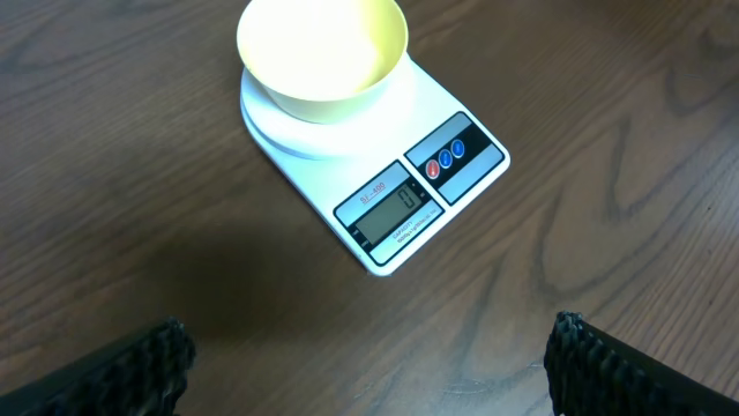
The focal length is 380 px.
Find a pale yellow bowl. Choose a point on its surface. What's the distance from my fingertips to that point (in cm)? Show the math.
Where the fingertips would meet: at (369, 341), depth ≈ 9.5 cm
Pale yellow bowl: at (321, 46), depth ≈ 29.9 cm
Forward = object depth - fingertip depth = 29.9 - 9.5 = 20.4 cm
Right of the fingertips ≈ -4.0 cm
Down from the fingertips ≈ -16.3 cm
Total distance = sqrt(forward^2 + right^2 + down^2) = sqrt(20.4^2 + (-4.0)^2 + (-16.3)^2) = 26.4 cm
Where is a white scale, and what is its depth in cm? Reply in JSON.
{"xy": [388, 169], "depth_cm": 29.1}
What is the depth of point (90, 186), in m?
0.30
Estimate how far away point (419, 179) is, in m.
0.29
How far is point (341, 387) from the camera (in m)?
0.25
